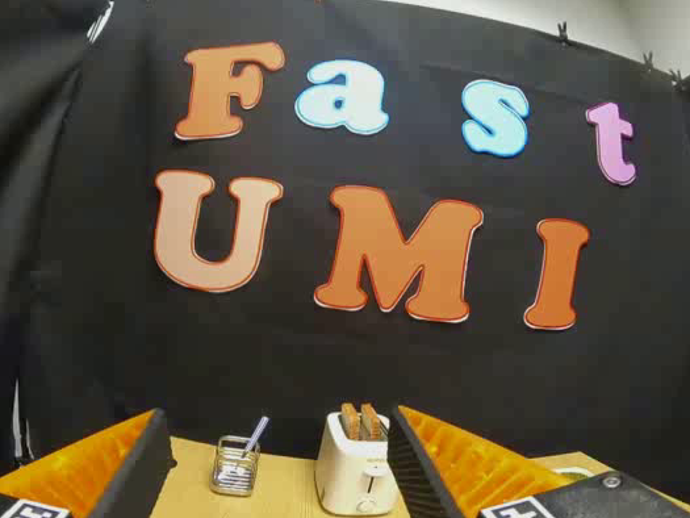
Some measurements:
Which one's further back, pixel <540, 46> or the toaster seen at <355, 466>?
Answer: pixel <540, 46>
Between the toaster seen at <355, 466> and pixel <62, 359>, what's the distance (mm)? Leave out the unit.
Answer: 745
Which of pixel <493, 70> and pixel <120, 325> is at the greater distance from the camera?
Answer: pixel <493, 70>
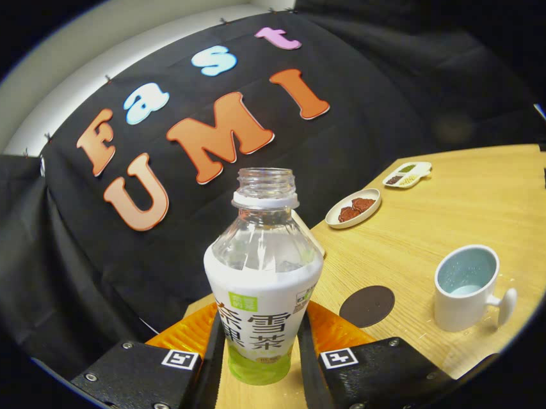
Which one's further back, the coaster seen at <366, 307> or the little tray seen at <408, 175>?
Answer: little tray
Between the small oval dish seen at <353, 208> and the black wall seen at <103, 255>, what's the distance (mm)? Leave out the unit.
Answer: 1068
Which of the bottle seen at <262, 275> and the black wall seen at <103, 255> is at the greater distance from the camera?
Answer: black wall
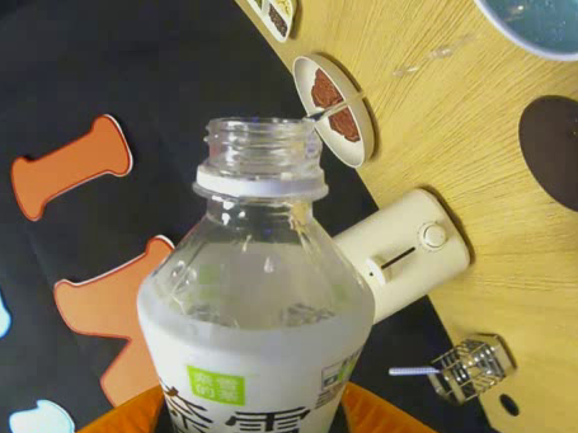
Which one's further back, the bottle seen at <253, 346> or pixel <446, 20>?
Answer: pixel <446, 20>
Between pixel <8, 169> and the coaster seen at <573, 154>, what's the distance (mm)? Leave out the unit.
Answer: 1060
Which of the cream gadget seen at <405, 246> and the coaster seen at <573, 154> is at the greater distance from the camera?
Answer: cream gadget
